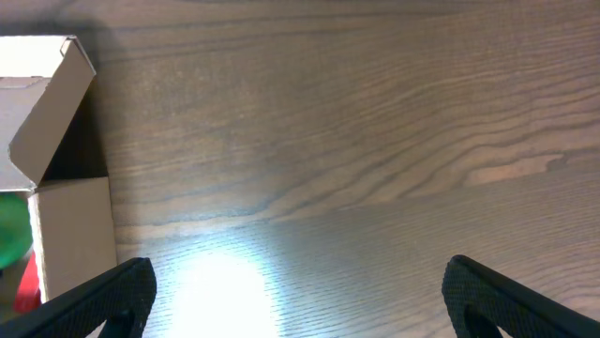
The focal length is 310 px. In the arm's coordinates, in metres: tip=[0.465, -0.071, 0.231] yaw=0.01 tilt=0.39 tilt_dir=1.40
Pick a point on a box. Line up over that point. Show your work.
Box: pixel (42, 118)
Where the gripper would land: (282, 189)
Gap right in the picture ~ -0.191 m
Gap up in the picture ~ 0.066 m
Picture right, in the arm's axes = (cos(yaw), sin(yaw)) = (cos(0.01), sin(0.01)) = (1.000, 0.010)
Picture up, in the arm's axes = (-sin(yaw), cos(yaw)) = (-0.010, 1.000)
Move = gap right * picture right + gap up * picture up = -0.191 * (1.000, 0.010) + 0.066 * (-0.010, 1.000) = (-0.192, 0.064) m
Target = tip + move = (0.465, -0.071) + (-0.192, 0.064) = (0.273, -0.007) m
Length of the move = sqrt((-0.192)**2 + 0.064**2) = 0.202 m
Lined up already (within 0.02 m)? 0.202 >= 0.02, so no
